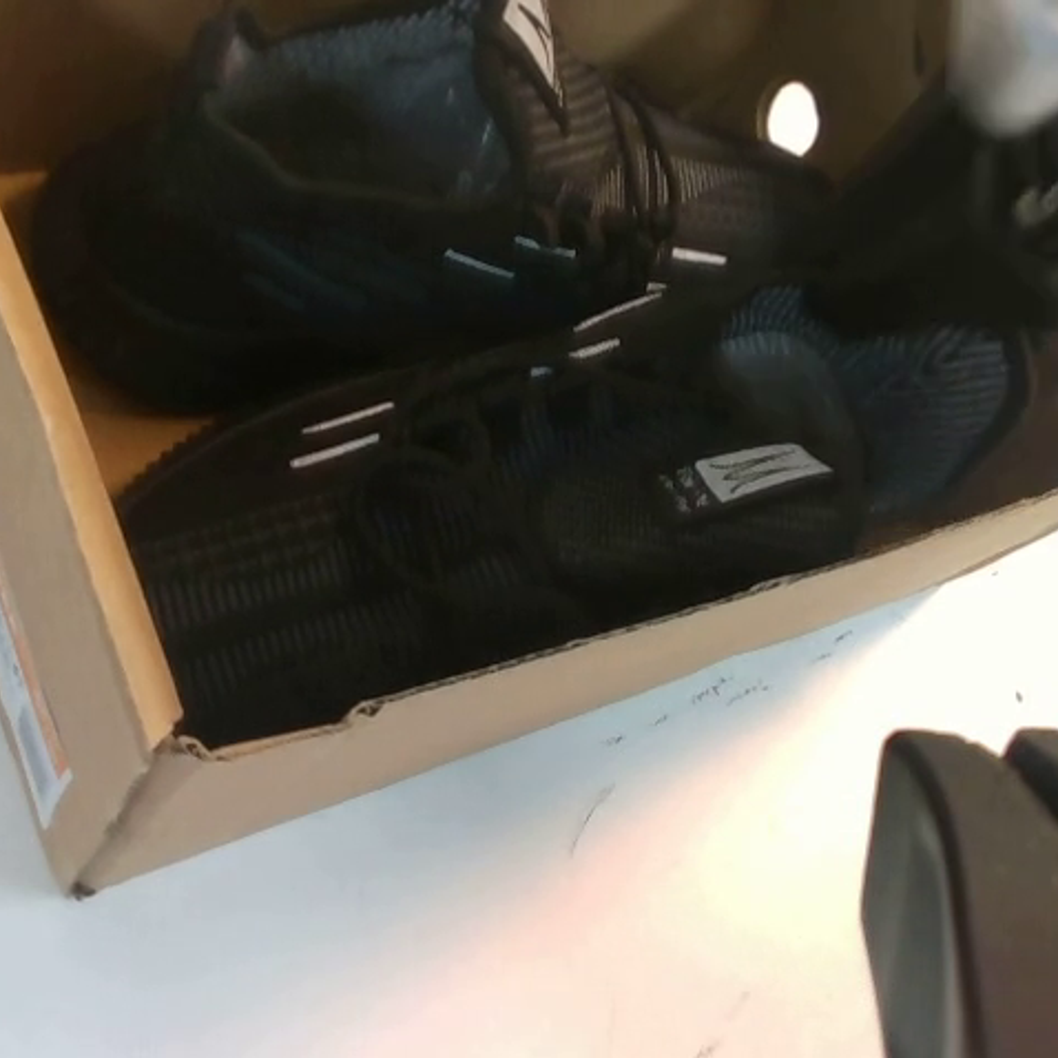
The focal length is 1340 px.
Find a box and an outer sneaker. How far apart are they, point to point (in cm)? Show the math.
Box: pixel (138, 797), depth ≈ 22.9 cm
Outer sneaker: pixel (359, 198), depth ≈ 35.0 cm
Offset in the image plane ≈ 13.8 cm
Depth offset = 35.0 - 22.9 = 12.1 cm
Total distance = sqrt(offset in the image plane^2 + depth offset^2) = sqrt(13.8^2 + 12.1^2) = 18.4 cm
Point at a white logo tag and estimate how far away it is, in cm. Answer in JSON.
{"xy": [742, 474], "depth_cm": 34.7}
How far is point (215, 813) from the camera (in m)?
0.283
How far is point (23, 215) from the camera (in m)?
0.397
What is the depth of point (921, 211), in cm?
31.9
